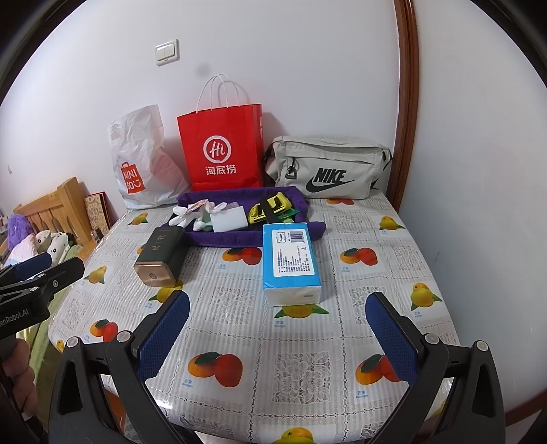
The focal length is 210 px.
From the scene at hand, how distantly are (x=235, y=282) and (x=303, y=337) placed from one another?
0.16m

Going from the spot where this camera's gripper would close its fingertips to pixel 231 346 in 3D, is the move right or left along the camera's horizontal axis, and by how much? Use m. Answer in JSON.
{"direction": "left", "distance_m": 0.071}

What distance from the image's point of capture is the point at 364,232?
487mm

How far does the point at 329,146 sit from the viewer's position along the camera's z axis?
54.8cm

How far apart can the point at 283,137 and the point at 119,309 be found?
1.935 feet

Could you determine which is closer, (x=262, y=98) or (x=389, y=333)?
(x=389, y=333)

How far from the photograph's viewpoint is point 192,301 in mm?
346

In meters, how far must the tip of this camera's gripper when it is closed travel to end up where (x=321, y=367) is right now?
0.20

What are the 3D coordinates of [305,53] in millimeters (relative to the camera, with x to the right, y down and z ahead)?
(86, -556, 474)

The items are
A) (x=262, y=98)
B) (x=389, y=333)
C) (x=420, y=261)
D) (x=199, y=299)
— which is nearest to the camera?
(x=389, y=333)

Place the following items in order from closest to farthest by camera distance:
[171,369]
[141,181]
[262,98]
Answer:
[171,369] → [141,181] → [262,98]

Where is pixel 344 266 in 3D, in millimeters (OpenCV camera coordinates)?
(131, 69, 401)

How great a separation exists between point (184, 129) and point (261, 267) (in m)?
0.45

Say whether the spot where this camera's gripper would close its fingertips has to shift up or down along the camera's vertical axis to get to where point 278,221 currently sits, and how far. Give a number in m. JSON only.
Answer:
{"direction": "up", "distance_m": 0.060}

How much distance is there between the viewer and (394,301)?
328 millimetres

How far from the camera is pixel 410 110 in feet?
1.70

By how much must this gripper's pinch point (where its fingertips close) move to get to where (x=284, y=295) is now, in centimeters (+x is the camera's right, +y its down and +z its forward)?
(0.9, 6.1, 18.8)

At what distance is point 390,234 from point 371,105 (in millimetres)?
444

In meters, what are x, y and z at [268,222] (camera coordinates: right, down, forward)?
(-0.022, -0.022, 0.466)

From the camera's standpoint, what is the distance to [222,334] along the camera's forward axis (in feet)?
0.97

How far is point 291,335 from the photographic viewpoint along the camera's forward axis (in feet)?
0.96

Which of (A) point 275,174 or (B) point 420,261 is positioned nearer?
(B) point 420,261

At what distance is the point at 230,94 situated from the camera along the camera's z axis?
0.56 metres

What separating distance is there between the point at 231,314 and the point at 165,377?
0.520ft

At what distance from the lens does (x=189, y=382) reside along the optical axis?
8.92 inches

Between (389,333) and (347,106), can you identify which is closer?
(389,333)

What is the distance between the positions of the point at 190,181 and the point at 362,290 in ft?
2.00
